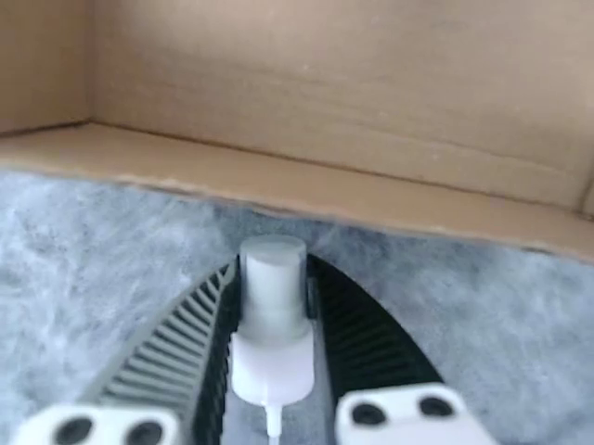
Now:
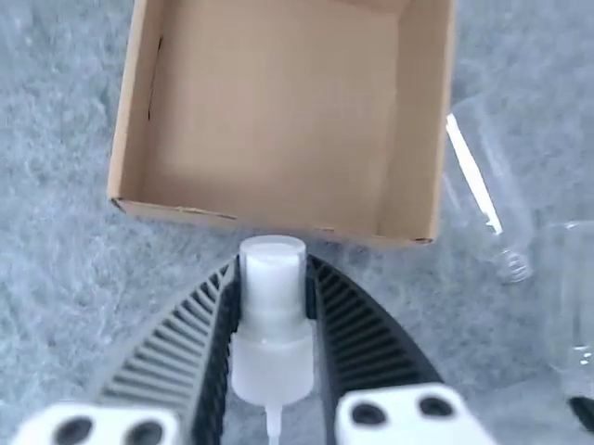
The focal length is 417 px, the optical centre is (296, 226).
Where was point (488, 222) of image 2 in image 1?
out of view
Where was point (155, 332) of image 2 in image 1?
on the gripper
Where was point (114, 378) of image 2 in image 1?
on the gripper
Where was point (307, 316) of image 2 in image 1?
moved
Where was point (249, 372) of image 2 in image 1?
moved
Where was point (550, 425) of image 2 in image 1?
out of view
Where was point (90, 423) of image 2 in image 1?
on the gripper
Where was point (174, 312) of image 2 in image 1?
on the gripper
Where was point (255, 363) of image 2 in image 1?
moved
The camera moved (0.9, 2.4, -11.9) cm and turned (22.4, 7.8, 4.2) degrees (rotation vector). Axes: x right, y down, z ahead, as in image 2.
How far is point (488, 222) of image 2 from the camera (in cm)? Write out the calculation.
Match in image 1: out of view, so can't triangulate
Depth ~ 26.6 cm
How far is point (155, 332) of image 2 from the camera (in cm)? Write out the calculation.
Match in image 1: it moves with the camera, so can't triangulate
Depth ~ 10.0 cm
